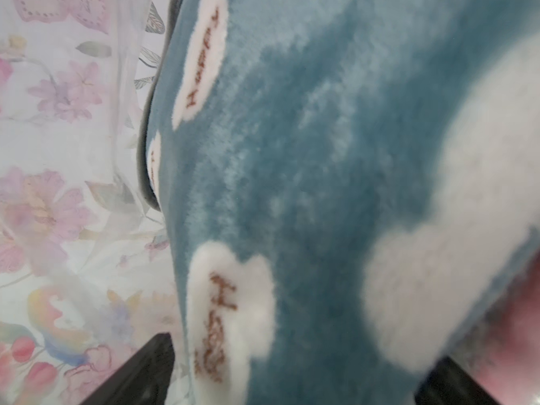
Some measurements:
the blanket seen at (329, 167) lateral position vs fingertips	0.9 centimetres right
depth of the blanket seen at (329, 167)	6.4 centimetres
TCP vertical move in camera frame for the blanket seen at (329, 167)	up
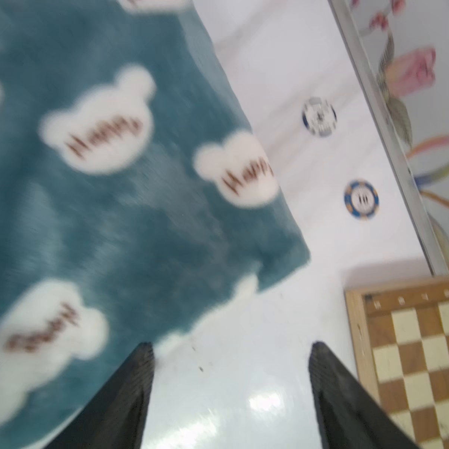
the wooden chessboard seen at (423, 350) lateral position vs fingertips	17.6 centimetres right
depth of the wooden chessboard seen at (423, 350)	23.0 centimetres
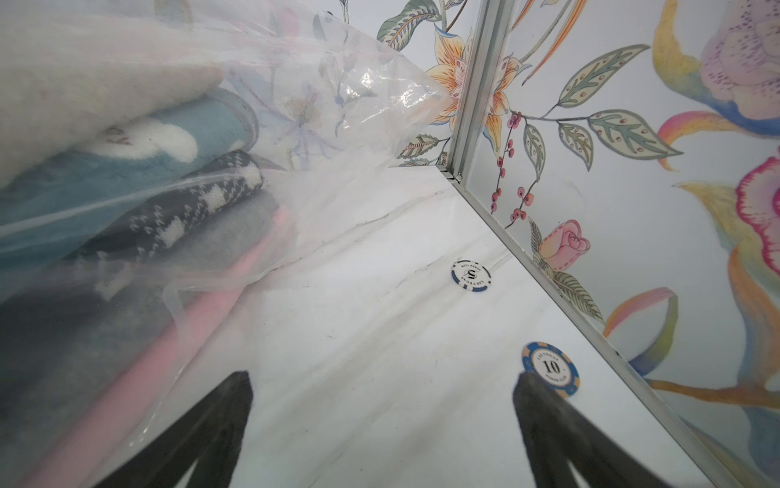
the blue-and-orange poker chip lateral position vs fingertips	13.1 centimetres right
depth of the blue-and-orange poker chip	21.1 centimetres
